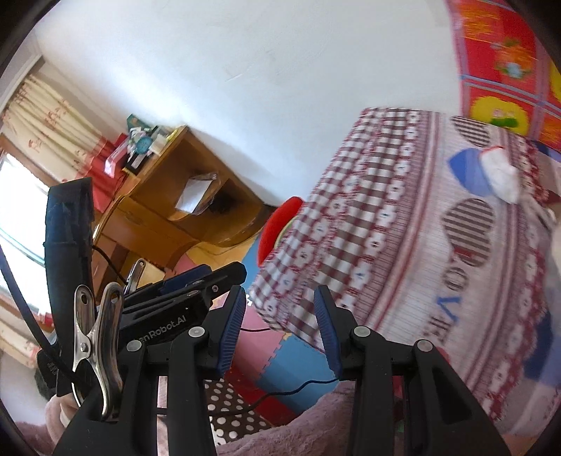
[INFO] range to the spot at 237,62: 381 mm.
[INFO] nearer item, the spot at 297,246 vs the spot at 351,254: The spot at 351,254.
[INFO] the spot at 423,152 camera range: 239 mm.
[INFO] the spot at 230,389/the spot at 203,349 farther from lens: The spot at 230,389.
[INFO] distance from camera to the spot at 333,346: 76 mm.
